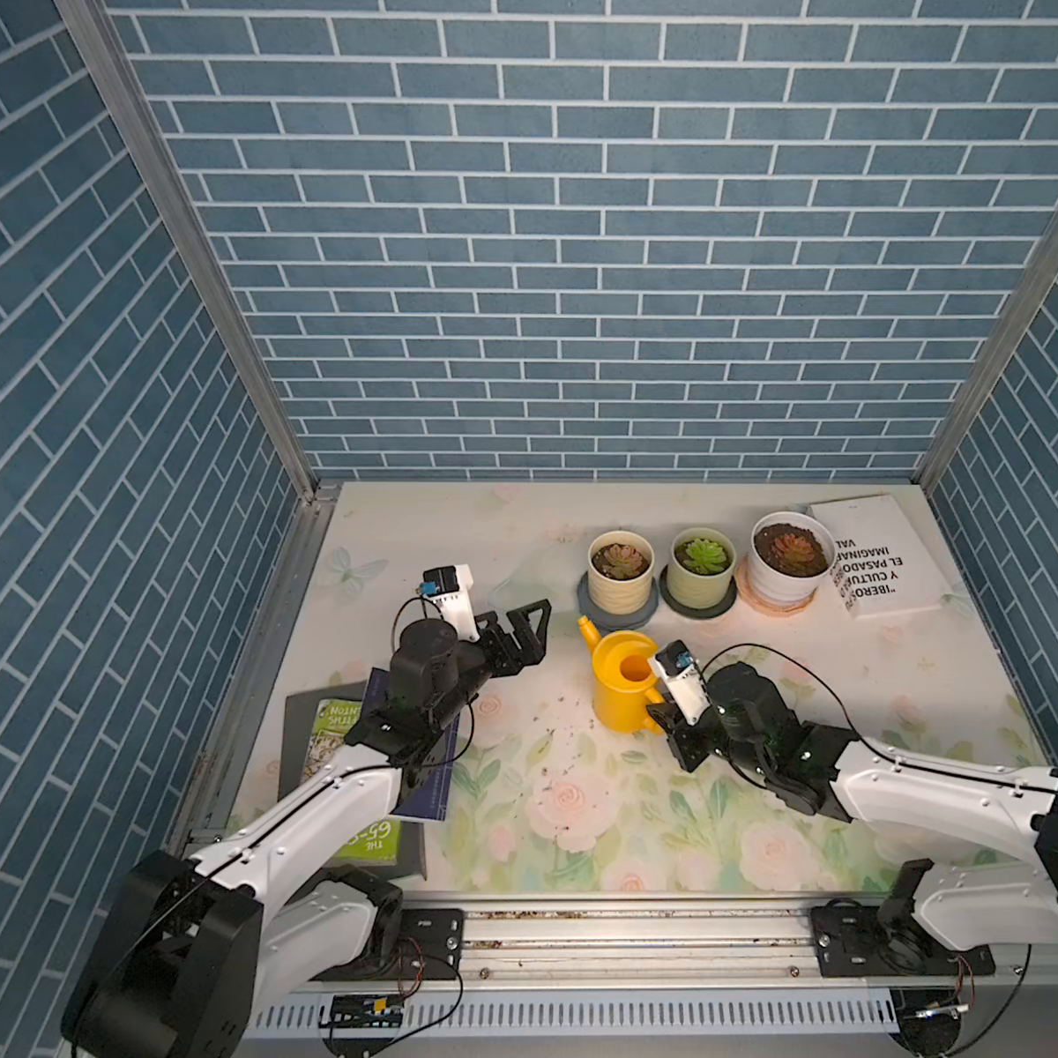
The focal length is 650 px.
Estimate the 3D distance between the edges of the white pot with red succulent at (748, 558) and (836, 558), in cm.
15.4
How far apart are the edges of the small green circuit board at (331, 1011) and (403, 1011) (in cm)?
8.0
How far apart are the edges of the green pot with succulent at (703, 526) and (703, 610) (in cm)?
13.5
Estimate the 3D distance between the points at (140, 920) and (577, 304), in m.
0.872
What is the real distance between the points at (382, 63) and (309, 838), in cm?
82.1
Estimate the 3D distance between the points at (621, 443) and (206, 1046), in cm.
97.0
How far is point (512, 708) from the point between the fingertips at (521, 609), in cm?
19.3
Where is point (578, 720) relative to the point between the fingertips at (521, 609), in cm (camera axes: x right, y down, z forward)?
7.2, 17.1, 10.0
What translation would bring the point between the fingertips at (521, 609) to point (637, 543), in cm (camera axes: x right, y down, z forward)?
16.4, -8.4, 19.8
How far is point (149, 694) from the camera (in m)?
0.825
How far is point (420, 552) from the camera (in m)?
1.091
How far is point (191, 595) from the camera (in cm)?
91.6
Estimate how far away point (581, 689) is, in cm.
96.0
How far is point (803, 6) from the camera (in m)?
0.716
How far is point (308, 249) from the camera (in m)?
0.924
